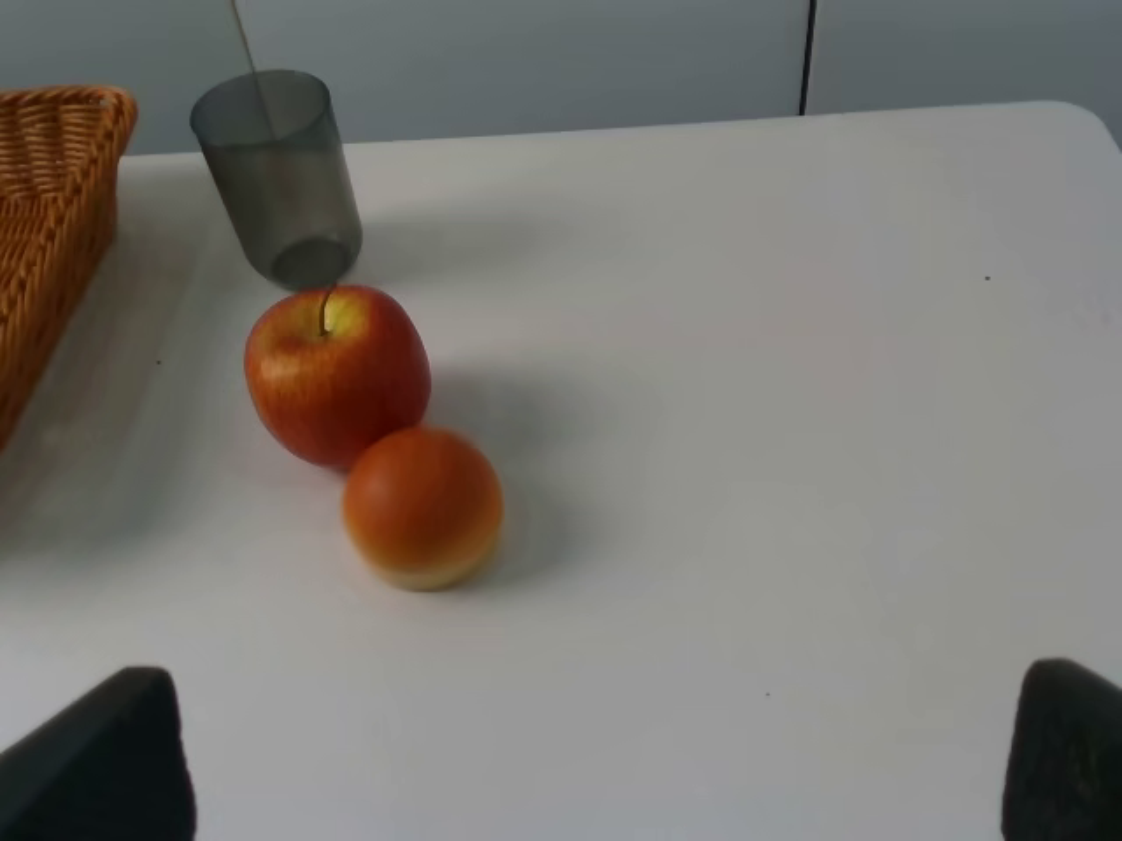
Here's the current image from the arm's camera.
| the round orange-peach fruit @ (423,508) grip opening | 6 centimeters |
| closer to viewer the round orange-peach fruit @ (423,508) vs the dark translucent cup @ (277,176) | The round orange-peach fruit |
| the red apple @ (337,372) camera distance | 43 centimeters |
